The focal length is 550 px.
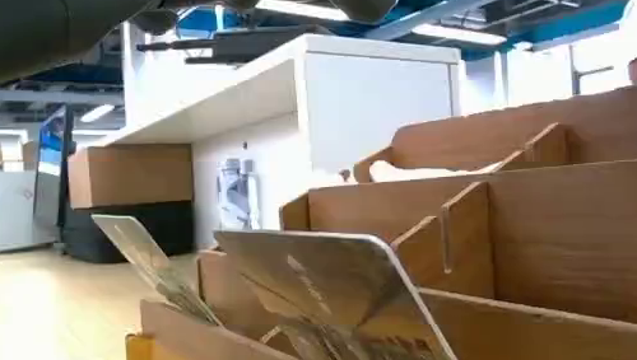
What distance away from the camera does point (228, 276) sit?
21.3 cm

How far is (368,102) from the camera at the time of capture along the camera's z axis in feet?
1.720

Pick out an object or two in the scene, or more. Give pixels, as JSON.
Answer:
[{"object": "box", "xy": [599, 255]}]

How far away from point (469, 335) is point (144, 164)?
1.007m

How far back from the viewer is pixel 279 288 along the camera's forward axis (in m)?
0.110

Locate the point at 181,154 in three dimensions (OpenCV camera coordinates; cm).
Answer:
(-27.8, -5.1, 109.0)

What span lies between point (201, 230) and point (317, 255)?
1.003m

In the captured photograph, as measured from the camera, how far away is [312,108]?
0.489 meters

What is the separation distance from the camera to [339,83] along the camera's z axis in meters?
0.506

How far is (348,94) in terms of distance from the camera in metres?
0.510

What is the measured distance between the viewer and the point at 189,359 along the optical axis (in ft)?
0.586

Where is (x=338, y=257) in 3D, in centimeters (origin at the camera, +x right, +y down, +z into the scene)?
(0.3, 1.2, 8.5)

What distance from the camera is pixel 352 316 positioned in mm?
95
